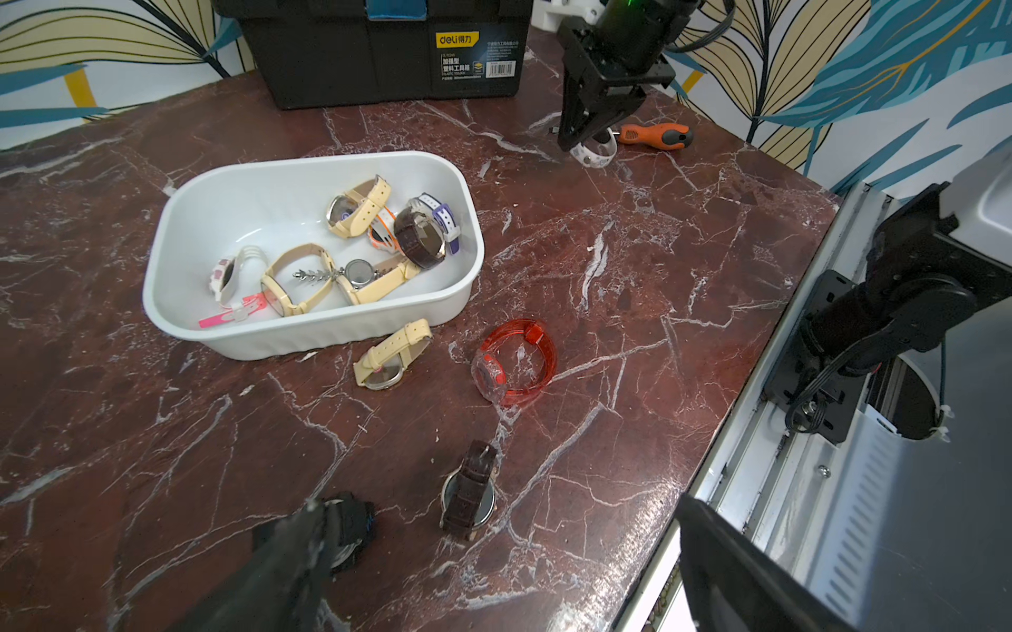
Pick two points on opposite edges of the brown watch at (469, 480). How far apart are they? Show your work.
True size: about 6.1 cm
Edges: (467, 539), (471, 444)
Apparent size = sqrt((471 - 467)^2 + (539 - 444)^2) = 95 px
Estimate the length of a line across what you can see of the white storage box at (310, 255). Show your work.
True size: about 17.1 cm
Edges: (299, 158), (322, 347)
Apparent size = sqrt((322 - 299)^2 + (347 - 158)^2) = 190 px
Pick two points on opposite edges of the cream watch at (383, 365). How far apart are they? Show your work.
True size: about 7.5 cm
Edges: (356, 384), (431, 334)
Apparent size = sqrt((431 - 356)^2 + (384 - 334)^2) = 90 px
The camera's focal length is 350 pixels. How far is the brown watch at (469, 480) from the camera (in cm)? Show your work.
Distance from the camera = focal length * true size / apparent size = 350 * 6.1 / 95 = 22.5 cm
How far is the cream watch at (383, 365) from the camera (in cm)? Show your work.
Distance from the camera = focal length * true size / apparent size = 350 * 7.5 / 90 = 29.2 cm
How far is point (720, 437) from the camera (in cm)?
31.3
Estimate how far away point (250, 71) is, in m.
0.489
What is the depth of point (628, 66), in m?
0.287
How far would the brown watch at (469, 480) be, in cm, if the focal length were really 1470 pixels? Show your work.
Distance from the camera = focal length * true size / apparent size = 1470 * 6.1 / 95 = 94.4 cm
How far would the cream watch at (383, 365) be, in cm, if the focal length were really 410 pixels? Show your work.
Distance from the camera = focal length * true size / apparent size = 410 * 7.5 / 90 = 34.2 cm
